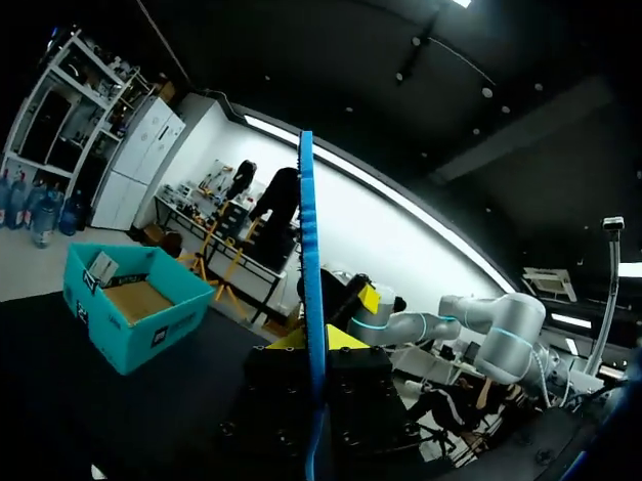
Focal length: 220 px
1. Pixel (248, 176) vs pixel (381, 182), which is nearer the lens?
pixel (248, 176)
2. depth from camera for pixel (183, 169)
9.6 feet
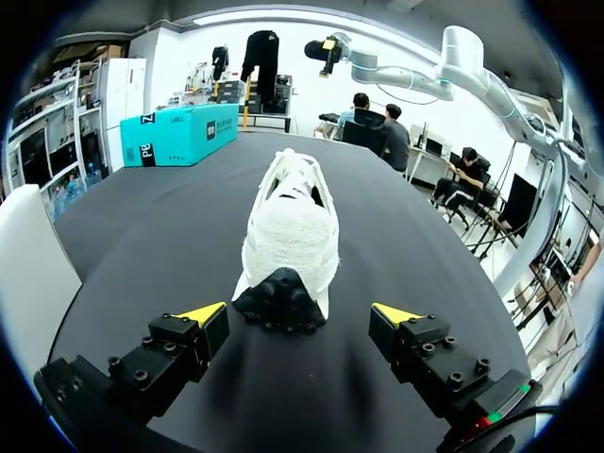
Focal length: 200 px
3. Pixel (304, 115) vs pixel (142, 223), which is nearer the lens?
pixel (142, 223)
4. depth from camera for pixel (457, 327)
0.6 feet
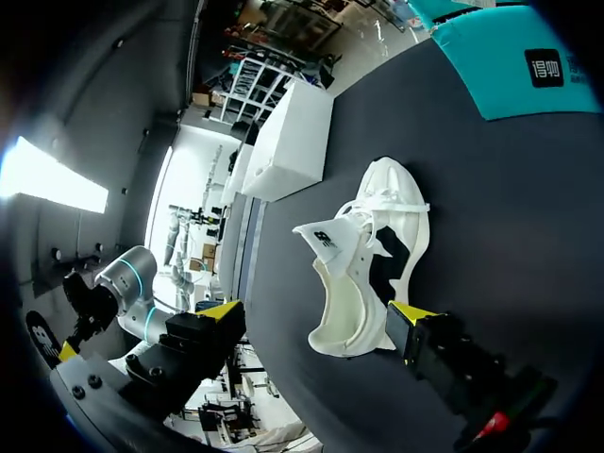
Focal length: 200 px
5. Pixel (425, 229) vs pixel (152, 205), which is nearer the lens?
pixel (425, 229)
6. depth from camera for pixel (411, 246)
0.8 feet
